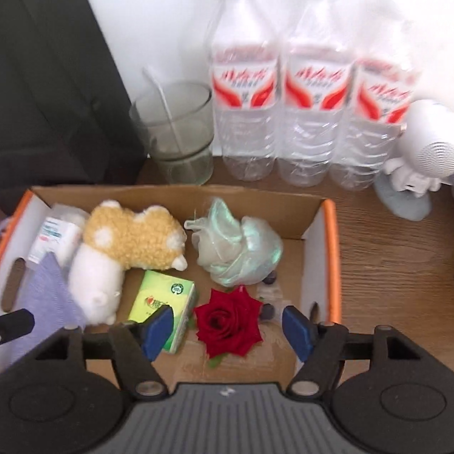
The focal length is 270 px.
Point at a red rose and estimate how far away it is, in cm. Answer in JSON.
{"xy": [230, 322], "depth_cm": 19.9}
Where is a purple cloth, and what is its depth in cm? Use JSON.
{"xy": [50, 294], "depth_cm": 21.2}
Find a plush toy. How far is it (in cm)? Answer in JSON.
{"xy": [121, 248], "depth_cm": 22.1}
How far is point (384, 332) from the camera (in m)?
0.079
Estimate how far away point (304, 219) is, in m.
0.229
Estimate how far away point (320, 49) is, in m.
0.156
